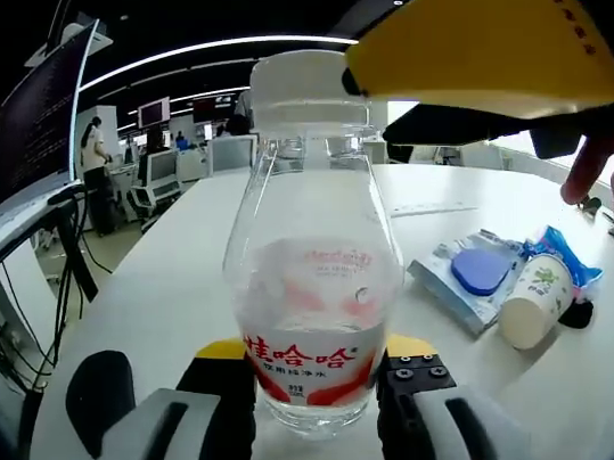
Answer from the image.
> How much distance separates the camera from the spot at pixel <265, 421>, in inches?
4.6 inches
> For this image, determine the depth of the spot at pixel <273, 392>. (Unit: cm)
7.7 centimeters
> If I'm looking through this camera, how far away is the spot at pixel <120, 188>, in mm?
2494 millimeters
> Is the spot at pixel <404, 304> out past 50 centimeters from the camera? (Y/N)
N
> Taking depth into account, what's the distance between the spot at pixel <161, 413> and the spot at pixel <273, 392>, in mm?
45 millimeters
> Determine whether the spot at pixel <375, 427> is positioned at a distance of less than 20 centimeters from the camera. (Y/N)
Y
